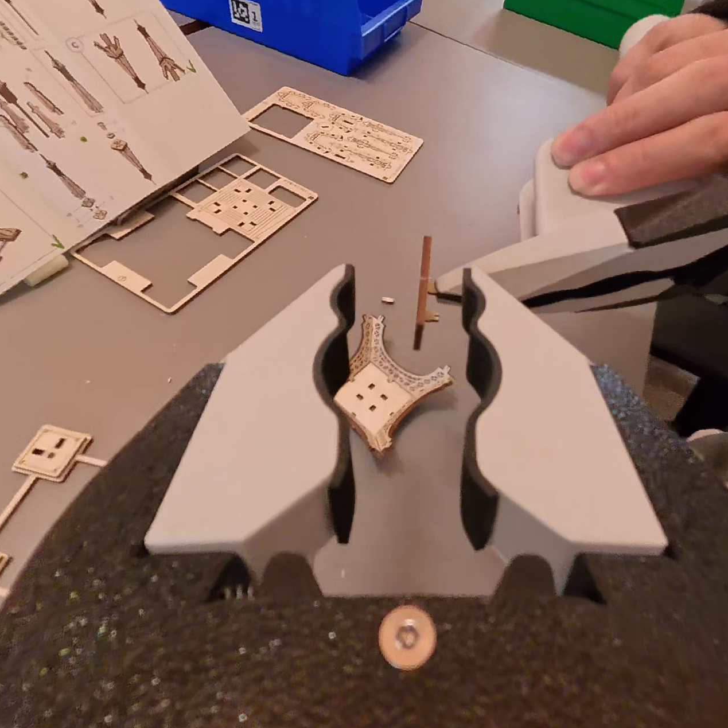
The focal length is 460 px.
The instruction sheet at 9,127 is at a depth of 30.5 centimeters.
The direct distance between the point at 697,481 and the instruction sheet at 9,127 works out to 40.1 centimeters.
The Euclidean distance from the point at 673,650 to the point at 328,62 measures 61.3 centimeters.
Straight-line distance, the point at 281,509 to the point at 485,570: 21.5 centimeters.
